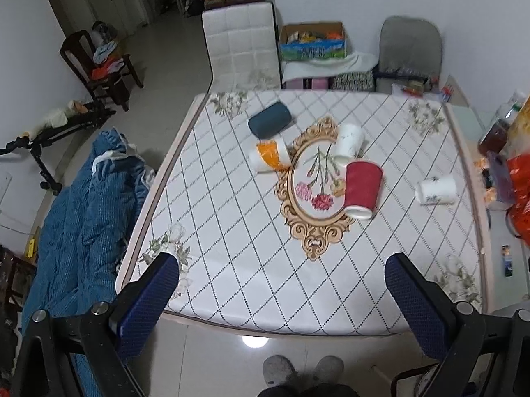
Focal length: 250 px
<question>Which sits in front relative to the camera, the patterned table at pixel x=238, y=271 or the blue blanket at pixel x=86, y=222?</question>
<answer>the patterned table</answer>
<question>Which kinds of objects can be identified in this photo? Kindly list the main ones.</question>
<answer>Cups, a table, chairs, blue fabric, a box, gripper jaws</answer>
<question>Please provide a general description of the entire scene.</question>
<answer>The photo looks down on a table with a pale, diamond-patterned cover decorated with flowers and an ornate central motif, on which several cups are placed. Chairs stand at the far side, and blue fabric is draped to the left. Dark gripper parts with padded jaws appear at the lower left and lower right, and a person's feet are visible at the bottom.</answer>
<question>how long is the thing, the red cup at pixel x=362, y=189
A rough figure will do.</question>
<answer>13 centimeters</answer>
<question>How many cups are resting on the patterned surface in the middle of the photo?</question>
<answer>Five</answer>
